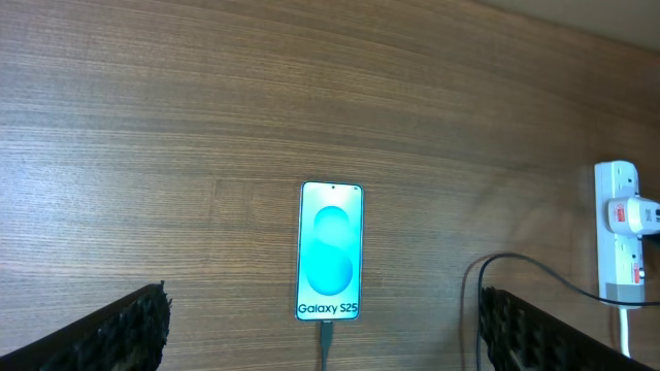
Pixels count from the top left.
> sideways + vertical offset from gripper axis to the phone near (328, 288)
left by 2 millimetres and down by 181 millimetres
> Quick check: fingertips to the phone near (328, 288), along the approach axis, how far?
200 millimetres
